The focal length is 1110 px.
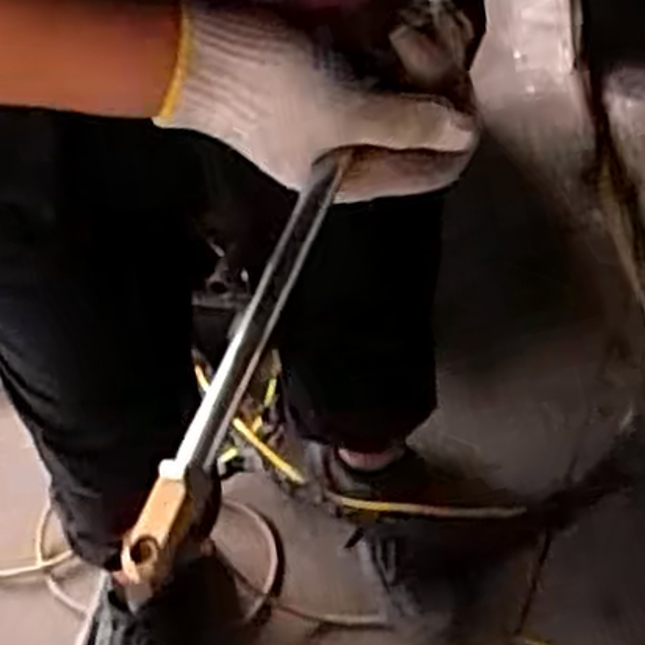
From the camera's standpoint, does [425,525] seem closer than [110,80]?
No

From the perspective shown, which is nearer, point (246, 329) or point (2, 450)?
point (246, 329)

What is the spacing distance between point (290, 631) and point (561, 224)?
63.6cm

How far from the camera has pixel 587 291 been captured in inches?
56.85

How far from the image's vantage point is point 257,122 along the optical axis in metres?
0.52

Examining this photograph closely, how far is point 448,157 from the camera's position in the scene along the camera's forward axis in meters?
0.54

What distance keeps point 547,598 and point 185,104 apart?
90.4 cm

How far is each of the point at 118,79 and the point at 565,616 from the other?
933 mm

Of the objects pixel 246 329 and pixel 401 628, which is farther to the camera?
pixel 401 628

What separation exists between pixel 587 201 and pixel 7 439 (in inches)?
31.75

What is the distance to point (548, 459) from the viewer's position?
1.36 metres

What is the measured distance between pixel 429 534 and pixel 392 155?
2.683ft

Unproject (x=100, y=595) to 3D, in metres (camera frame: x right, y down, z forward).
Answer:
(-0.236, 0.290, 1.178)

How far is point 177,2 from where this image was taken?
0.51m

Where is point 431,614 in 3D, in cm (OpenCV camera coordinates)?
(11.9, 32.1, 123.7)

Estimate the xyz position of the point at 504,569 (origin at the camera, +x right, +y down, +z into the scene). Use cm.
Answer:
(20.7, 28.0, 127.8)

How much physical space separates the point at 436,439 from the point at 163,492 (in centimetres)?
90.6

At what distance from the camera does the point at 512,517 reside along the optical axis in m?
1.32

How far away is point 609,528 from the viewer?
4.319ft

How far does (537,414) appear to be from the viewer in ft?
4.53

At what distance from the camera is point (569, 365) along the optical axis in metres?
1.41
